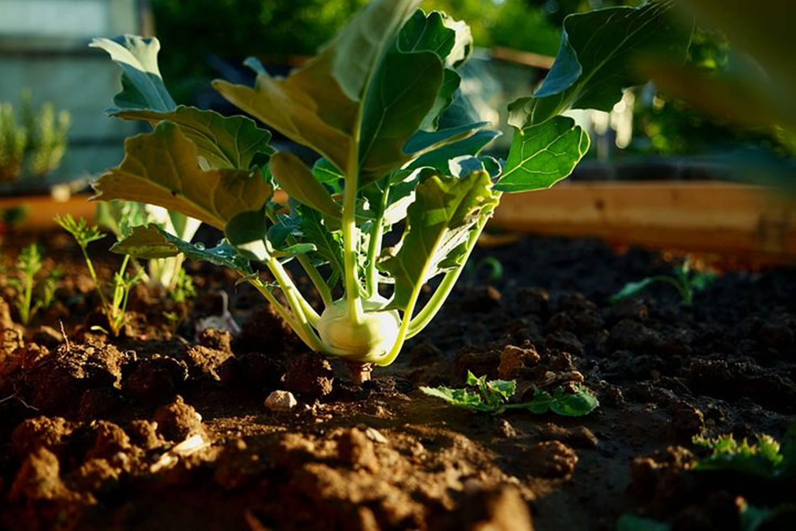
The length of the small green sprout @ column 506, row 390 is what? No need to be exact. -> 13cm
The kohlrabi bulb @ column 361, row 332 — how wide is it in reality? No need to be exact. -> 6cm
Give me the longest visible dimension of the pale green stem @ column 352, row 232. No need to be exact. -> 14cm
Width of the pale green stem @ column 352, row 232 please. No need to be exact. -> 1cm
